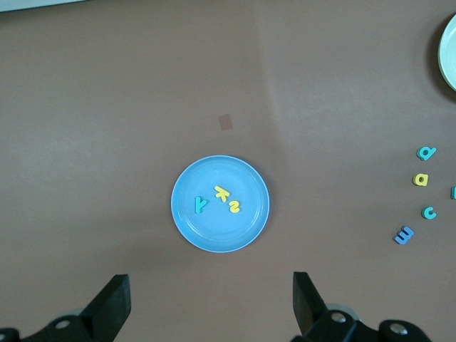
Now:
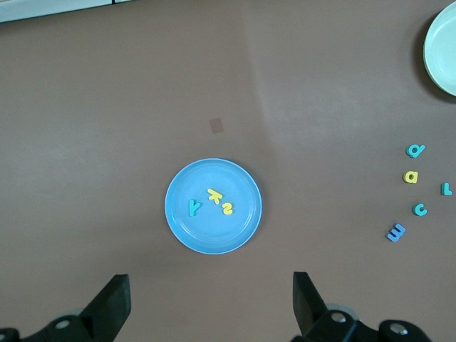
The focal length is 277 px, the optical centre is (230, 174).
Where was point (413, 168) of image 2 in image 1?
[423, 171]
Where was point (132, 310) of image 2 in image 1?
[133, 309]
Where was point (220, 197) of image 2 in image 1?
[227, 195]
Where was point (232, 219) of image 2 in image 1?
[239, 218]
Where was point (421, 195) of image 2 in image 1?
[430, 198]
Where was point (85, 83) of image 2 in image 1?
[92, 75]
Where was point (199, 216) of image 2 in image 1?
[206, 214]
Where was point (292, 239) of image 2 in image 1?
[299, 239]
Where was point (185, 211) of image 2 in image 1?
[191, 208]
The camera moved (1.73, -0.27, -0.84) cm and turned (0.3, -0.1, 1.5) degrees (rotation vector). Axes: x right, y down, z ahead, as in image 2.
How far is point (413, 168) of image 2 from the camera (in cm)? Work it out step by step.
Match in image 1: (423, 171)
Lens distortion: small
Corrected for the turn = (423, 171) rotated by (-0.3, 0.1, -1.5) degrees = (424, 167)
Disparity in x = 424 − 413 = 11 px
Pixels from centre = 424 − 230 = 194 px
Depth = (focal length × move right − pixels from centre × move ahead) / disparity = (277 × 1.73 − 194 × (-0.84)) / 11 = (479.21 − (-162.96)) / 11 = 642.17 / 11 = 58.4 cm
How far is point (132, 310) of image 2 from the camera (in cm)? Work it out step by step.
Match in image 1: (133, 309)
Lens distortion: small
Corrected for the turn = (133, 309) rotated by (-0.3, 0.1, -1.5) degrees = (137, 313)
Disparity in x = 137 − 132 = 5 px, too small to triangulate
Estimated depth ≈ 60.2 cm
